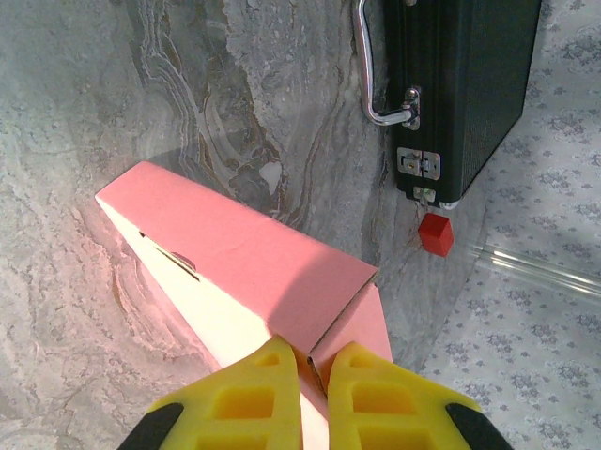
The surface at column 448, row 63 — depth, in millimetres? 264 mm.
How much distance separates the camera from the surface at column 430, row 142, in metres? 0.311 m.
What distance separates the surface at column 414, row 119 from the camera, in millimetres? 304 mm.
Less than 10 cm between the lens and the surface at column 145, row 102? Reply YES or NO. NO.
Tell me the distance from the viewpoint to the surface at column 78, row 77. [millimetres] 141 mm.
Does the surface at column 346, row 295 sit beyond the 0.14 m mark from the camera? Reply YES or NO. NO.
